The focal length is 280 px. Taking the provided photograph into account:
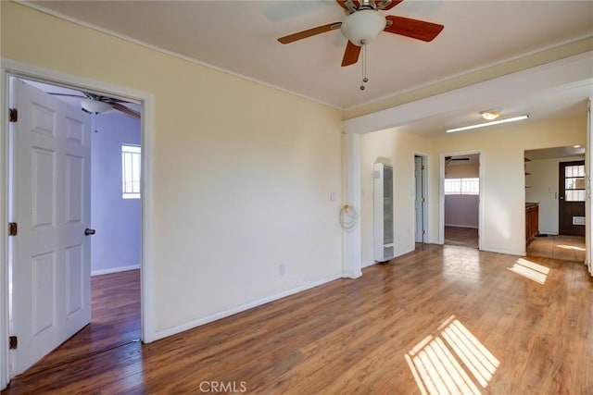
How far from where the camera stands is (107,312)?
2.97 metres

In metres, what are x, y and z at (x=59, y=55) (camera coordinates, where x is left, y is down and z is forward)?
(1.71, -1.03, 2.00)

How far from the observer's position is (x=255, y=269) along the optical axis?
10.3 feet

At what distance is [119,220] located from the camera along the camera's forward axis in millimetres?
4547

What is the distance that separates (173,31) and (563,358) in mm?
3904

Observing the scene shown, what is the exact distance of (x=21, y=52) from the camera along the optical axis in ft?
6.09

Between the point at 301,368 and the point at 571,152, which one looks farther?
the point at 571,152

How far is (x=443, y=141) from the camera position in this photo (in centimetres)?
643

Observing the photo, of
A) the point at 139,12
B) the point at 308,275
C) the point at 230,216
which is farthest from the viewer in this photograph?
the point at 308,275

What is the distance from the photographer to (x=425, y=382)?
6.02 feet

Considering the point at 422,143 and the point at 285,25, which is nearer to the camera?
the point at 285,25

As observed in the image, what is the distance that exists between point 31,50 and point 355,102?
3.31m

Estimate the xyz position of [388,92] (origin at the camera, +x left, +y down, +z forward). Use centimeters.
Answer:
(-117, -133, 350)

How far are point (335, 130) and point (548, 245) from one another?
5.91 metres

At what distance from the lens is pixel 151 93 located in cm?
240

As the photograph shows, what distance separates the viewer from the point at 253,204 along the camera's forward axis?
310 centimetres

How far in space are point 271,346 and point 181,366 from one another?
2.28 ft

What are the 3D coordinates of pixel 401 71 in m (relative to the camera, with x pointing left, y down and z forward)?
(-1.10, -1.32, 2.90)

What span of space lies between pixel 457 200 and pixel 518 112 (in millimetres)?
5665

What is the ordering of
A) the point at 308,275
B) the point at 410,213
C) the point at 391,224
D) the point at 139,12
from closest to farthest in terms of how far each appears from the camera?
the point at 139,12 < the point at 308,275 < the point at 391,224 < the point at 410,213

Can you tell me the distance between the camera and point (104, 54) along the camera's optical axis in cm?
219

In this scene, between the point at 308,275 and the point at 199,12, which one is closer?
the point at 199,12

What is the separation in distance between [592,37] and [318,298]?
3.49 meters
